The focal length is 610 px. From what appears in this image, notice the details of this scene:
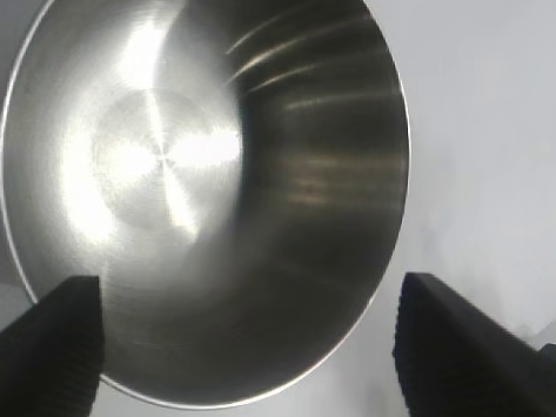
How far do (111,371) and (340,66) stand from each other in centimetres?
18.7

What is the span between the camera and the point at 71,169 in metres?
0.310

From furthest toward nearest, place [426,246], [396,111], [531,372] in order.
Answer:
[426,246] → [396,111] → [531,372]

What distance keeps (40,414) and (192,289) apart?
25.6 cm

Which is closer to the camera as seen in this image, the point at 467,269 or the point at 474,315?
the point at 474,315

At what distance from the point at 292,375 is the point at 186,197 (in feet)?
0.407

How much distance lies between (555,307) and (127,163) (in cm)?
52.4

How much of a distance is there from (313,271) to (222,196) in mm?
73

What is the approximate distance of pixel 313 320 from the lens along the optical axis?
1.057 ft

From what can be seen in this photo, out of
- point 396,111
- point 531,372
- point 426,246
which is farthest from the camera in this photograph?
point 426,246

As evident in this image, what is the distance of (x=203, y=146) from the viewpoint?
0.360 m

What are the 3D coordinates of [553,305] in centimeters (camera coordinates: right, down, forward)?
(29.1, 10.3, 66.6)

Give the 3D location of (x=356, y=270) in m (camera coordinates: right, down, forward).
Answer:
(0.042, 0.033, 0.329)

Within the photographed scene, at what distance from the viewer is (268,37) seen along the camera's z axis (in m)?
0.326

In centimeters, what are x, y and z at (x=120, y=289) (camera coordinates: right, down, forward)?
(-8.3, 4.3, 32.0)

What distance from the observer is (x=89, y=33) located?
0.292 metres

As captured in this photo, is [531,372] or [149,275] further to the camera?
[149,275]

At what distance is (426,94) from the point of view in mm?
505

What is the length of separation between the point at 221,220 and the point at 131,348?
0.346 feet

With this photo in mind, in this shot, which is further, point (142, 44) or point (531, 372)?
point (142, 44)

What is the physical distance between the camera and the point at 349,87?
32.2 cm

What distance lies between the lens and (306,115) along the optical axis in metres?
0.345

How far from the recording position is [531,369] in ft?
0.285
